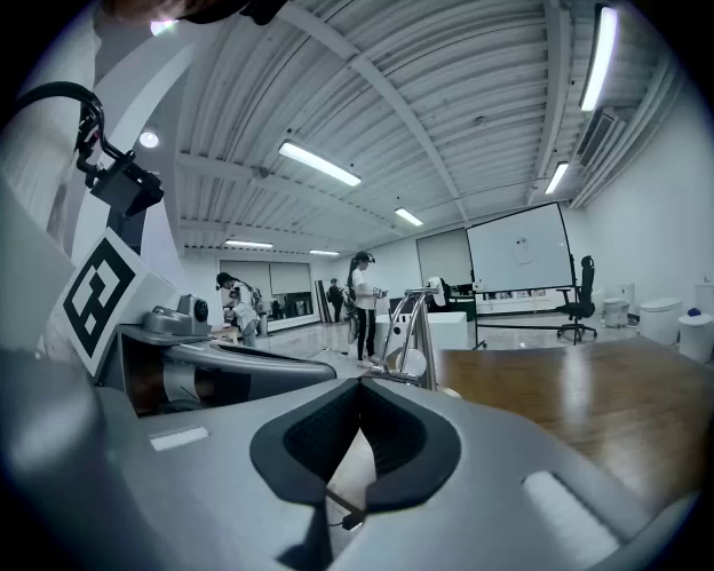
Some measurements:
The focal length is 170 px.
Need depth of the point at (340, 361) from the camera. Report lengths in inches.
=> ~99.1 in.
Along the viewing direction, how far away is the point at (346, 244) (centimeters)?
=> ~475.1 cm.
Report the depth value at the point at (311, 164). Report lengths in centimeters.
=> ~169.7 cm.
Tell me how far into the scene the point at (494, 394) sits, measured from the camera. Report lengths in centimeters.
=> ~26.5 cm.
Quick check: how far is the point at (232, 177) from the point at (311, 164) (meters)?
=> ~1.123 m.
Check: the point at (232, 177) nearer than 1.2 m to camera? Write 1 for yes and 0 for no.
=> 0
